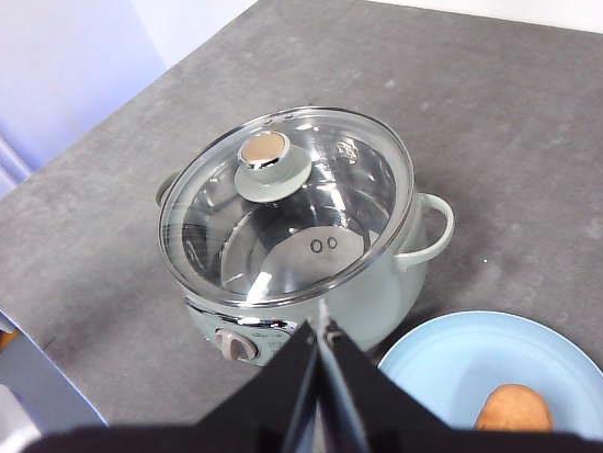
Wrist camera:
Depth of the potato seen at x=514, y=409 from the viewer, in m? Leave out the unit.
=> 0.355
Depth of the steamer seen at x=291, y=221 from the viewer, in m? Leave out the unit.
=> 0.557
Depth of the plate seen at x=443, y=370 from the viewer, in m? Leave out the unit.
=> 0.440
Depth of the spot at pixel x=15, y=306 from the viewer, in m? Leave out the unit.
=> 0.647
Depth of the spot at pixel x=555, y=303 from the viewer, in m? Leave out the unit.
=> 0.458
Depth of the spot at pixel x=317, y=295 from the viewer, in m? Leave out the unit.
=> 0.377
